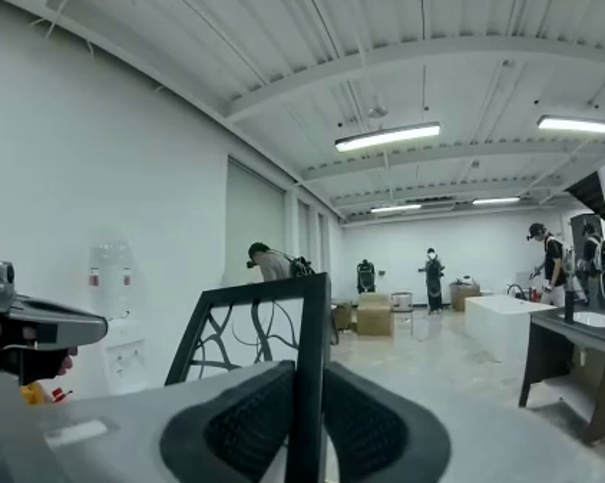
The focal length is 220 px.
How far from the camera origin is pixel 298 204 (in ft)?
13.66

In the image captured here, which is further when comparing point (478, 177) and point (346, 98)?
point (478, 177)

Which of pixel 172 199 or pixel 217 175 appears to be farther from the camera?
pixel 217 175

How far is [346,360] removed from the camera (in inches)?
95.38

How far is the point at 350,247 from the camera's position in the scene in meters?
5.24

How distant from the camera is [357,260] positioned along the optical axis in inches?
202.81

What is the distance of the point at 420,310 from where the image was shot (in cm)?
466.6

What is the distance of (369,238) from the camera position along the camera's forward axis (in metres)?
5.09

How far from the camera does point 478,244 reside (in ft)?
13.57

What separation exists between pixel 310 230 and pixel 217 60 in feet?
11.01

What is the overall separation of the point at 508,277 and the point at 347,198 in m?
4.23

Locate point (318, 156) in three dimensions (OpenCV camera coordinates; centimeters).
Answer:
(24.9, -130.3, 322.0)

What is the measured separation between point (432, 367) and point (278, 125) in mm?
3345

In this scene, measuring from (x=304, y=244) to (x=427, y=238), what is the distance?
287.1 cm

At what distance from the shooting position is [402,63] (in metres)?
1.34

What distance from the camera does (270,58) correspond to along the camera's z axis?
5.062 ft

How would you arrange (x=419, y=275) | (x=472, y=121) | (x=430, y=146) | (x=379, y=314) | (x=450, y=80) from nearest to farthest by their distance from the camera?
(x=450, y=80), (x=472, y=121), (x=430, y=146), (x=379, y=314), (x=419, y=275)

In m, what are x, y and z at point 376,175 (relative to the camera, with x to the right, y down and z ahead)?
(1.350, -1.225, 3.795)

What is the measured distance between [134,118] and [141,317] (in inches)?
58.51

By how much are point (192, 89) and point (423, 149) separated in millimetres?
3074

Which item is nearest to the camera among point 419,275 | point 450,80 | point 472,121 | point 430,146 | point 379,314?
point 450,80

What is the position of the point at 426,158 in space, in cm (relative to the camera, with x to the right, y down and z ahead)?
(183.8, -126.4, 287.5)

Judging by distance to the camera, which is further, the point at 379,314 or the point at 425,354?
the point at 379,314
